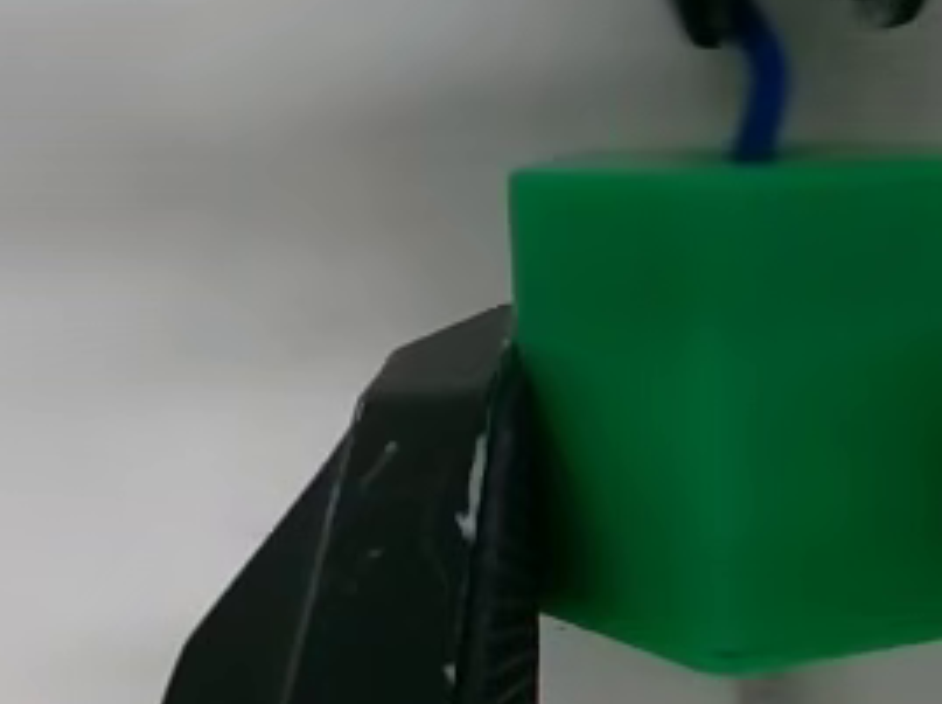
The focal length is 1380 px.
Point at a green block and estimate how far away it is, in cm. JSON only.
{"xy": [737, 330], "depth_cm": 7.9}
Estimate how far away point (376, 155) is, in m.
0.107
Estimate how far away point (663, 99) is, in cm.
10.5
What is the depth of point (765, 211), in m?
0.079
